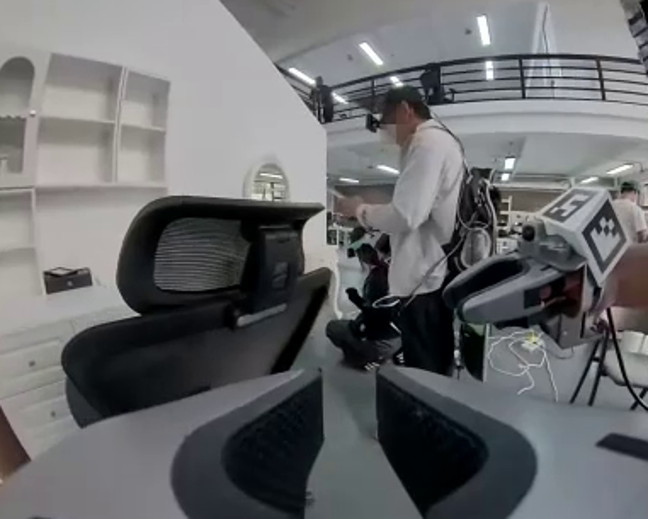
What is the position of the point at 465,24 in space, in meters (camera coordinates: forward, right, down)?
(4.465, 3.471, -6.060)

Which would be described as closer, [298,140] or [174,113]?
[174,113]

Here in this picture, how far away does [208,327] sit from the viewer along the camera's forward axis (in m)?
0.370

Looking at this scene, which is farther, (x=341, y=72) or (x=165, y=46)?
(x=341, y=72)

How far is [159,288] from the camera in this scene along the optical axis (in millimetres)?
332

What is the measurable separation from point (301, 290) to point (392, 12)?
722.3cm

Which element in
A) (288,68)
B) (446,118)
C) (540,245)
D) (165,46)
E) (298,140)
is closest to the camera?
(540,245)

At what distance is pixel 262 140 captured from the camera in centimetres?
226.1

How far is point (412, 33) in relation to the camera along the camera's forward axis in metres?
5.246

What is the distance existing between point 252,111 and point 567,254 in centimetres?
249.9

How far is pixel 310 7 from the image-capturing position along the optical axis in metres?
4.665

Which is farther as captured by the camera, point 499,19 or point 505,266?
point 499,19

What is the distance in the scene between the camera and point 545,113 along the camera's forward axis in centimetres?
276.8

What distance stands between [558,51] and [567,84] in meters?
0.704

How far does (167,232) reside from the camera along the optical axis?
31.3 cm

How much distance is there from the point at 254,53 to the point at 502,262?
8.892 feet

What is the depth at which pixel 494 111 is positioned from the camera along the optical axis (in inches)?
127.43

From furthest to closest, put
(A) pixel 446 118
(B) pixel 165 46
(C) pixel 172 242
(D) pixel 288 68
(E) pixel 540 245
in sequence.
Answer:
(D) pixel 288 68
(A) pixel 446 118
(B) pixel 165 46
(C) pixel 172 242
(E) pixel 540 245

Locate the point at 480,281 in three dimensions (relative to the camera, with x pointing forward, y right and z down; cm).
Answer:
(26.2, 17.9, 2.8)

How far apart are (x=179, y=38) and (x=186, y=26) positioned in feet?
0.426

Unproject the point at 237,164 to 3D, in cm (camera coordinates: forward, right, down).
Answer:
(207.2, -75.0, -79.9)

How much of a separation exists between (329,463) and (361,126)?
5.578 m

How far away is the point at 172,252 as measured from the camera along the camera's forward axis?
1.076 ft
